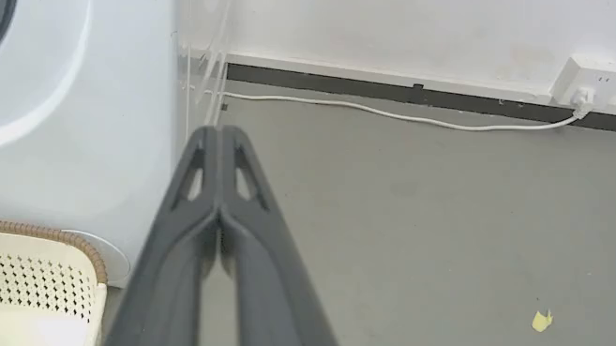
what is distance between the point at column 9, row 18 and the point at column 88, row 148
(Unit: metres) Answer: 0.138 metres
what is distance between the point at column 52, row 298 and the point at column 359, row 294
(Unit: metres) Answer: 0.433 metres
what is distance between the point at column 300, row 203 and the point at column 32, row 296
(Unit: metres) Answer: 0.446 metres
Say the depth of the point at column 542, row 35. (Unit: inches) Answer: 37.3 inches
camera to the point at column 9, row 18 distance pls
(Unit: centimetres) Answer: 35.1 centimetres
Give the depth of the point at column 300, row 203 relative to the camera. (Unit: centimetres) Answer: 80.9 centimetres
